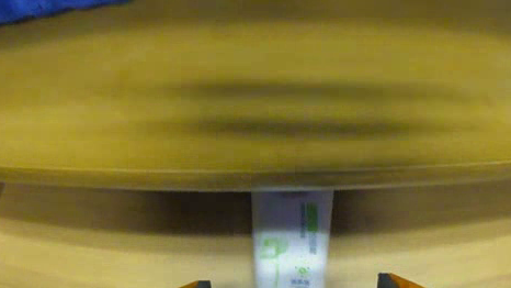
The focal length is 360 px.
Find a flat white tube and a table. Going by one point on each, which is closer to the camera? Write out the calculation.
Flat white tube: pixel (293, 274), depth: about 18.8 cm
Table: pixel (286, 98), depth: about 13.6 cm
Comparison: 13.6 < 18.8
Closer to the camera: table
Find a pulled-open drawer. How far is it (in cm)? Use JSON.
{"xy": [78, 254], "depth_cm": 20.6}
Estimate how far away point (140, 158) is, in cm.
11.8
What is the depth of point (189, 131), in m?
0.126
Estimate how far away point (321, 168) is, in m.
0.117
